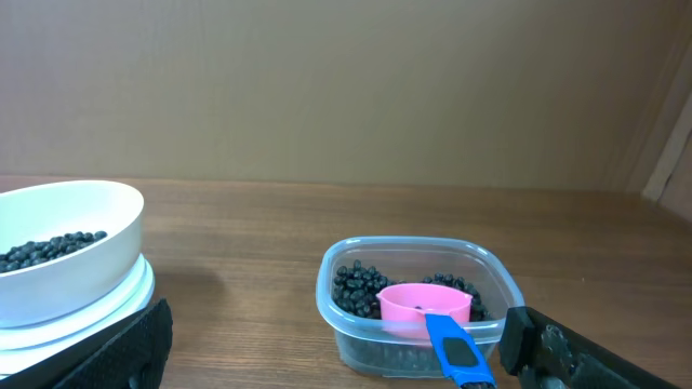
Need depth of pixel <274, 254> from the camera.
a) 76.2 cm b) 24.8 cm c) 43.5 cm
c

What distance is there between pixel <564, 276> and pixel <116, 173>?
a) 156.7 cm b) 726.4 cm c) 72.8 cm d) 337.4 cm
c

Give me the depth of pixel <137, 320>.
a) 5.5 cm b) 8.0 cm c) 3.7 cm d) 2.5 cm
b

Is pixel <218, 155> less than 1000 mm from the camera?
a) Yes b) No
a

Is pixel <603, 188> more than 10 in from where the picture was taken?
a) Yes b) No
a

